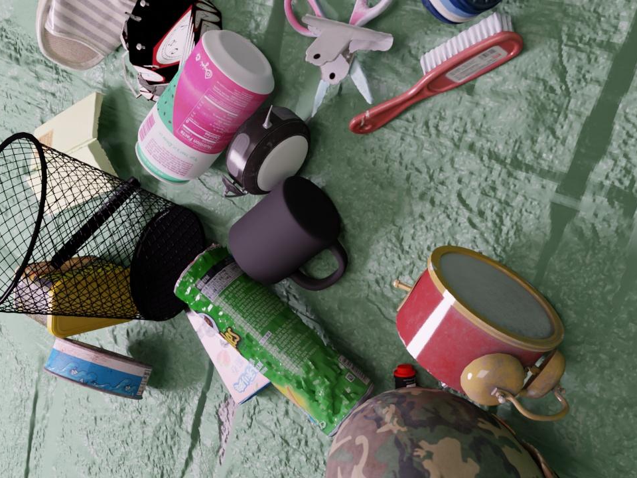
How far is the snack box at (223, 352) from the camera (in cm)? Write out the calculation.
Edges: (191, 310), (245, 401)
True span across the view ≈ 12.3 cm
Span in the image = √((245 - 191)² + (401 - 310)²) = 106 px
Focal length ≈ 610 px
Distance from the camera = focal length × true span / span in the image = 610 × 12.3 / 106 = 70.8 cm
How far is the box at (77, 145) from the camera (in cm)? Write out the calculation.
Edges: (99, 93), (50, 215)
True span across the view ≈ 18.2 cm
Span in the image = √((99 - 50)² + (215 - 93)²) = 131 px
Distance from the camera = focal length × true span / span in the image = 610 × 18.2 / 131 = 84.7 cm
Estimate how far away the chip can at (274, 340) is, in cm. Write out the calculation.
Edges: (191, 262), (351, 409)
True span across the view ≈ 22.4 cm
Span in the image = √((351 - 191)² + (409 - 262)²) = 217 px
Distance from the camera = focal length × true span / span in the image = 610 × 22.4 / 217 = 63.0 cm
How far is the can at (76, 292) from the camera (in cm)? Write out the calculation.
Edges: (14, 307), (129, 281)
True span across the view ≈ 15.5 cm
Span in the image = √((129 - 14)² + (307 - 281)²) = 118 px
Distance from the camera = focal length × true span / span in the image = 610 × 15.5 / 118 = 80.1 cm
